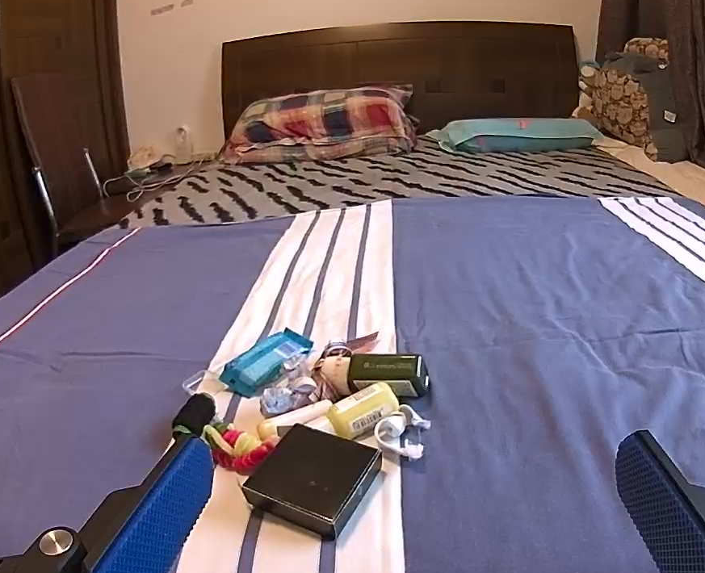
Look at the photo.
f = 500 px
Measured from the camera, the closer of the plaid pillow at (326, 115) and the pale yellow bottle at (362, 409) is the pale yellow bottle.
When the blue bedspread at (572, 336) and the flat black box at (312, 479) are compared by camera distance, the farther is the blue bedspread.
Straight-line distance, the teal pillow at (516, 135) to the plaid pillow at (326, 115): 64.0 cm.
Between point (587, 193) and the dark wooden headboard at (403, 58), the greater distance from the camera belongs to the dark wooden headboard at (403, 58).
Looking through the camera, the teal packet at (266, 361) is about 47.1 cm away.
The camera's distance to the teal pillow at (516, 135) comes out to 152.8 cm.
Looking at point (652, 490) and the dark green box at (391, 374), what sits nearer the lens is point (652, 490).
